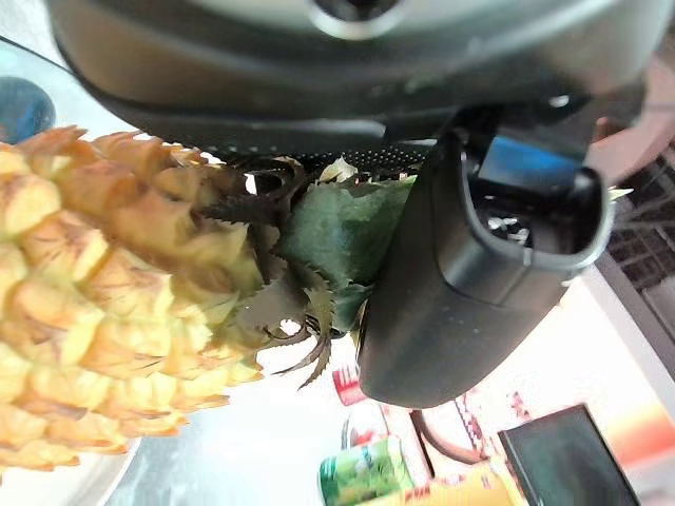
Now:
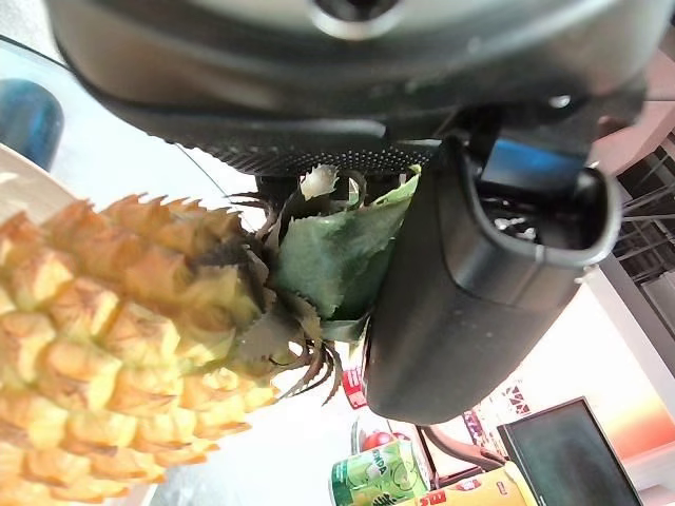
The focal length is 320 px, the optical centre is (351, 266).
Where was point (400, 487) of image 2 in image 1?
[387, 482]
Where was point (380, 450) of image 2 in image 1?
[368, 447]
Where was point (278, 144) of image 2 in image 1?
on the gripper
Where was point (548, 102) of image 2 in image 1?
on the gripper
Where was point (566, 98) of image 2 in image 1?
on the gripper
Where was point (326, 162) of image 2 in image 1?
on the gripper
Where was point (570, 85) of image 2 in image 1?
on the gripper
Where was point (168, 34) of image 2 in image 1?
on the gripper
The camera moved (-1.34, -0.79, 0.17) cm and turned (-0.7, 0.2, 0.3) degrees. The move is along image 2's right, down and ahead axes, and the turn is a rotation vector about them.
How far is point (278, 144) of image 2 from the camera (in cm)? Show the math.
Match in image 1: it moves with the camera, so can't triangulate
Estimated depth ~ 6.3 cm
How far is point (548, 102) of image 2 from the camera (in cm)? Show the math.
Match in image 1: it moves with the camera, so can't triangulate
Estimated depth ~ 5.6 cm
